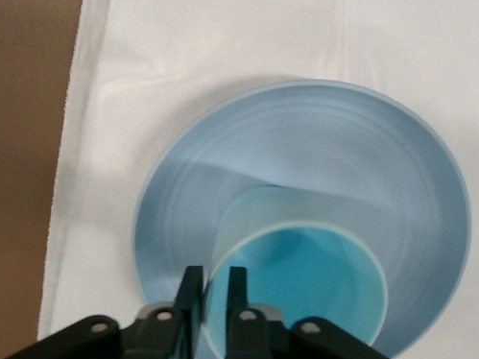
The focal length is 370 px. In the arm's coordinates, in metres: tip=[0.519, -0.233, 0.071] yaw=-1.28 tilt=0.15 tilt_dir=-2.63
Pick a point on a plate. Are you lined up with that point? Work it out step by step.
Plate: pixel (332, 144)
Spot straight below the gripper: (214, 303)
Gap right in the picture: about 0.071 m
Gap up in the picture: about 0.056 m
Picture right, in the arm's axes = (cos(yaw), sin(yaw)) = (cos(-1.28), sin(-1.28)) = (0.287, -0.958)
Picture up, in the arm's axes = (-sin(yaw), cos(yaw)) = (0.958, 0.287)
Move = gap right * picture right + gap up * picture up = 0.071 * (0.287, -0.958) + 0.056 * (0.958, 0.287) = (0.074, -0.052) m
Target = tip + move = (0.519, -0.233) + (0.074, -0.052) = (0.593, -0.285) m
Distance to move = sqrt(0.074^2 + (-0.052)^2) = 0.090 m
Lined up (within 0.02 m)? 0.090 >= 0.02, so no
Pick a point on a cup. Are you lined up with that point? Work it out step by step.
Cup: pixel (307, 289)
Spot straight below the gripper: (214, 303)
Gap right in the picture: about 0.050 m
Gap up in the picture: about -0.016 m, ignoring height (the point only appears above the landing spot because of the viewpoint)
Picture right, in the arm's axes = (cos(yaw), sin(yaw)) = (cos(-1.28), sin(-1.28)) = (0.287, -0.958)
Picture up, in the arm's axes = (-sin(yaw), cos(yaw)) = (0.958, 0.287)
Move = gap right * picture right + gap up * picture up = 0.050 * (0.287, -0.958) + (-0.016) * (0.958, 0.287) = (-0.001, -0.052) m
Target = tip + move = (0.519, -0.233) + (-0.001, -0.052) = (0.518, -0.285) m
Distance to move = sqrt((-0.001)^2 + (-0.052)^2) = 0.052 m
Lined up (within 0.02 m)? 0.052 >= 0.02, so no
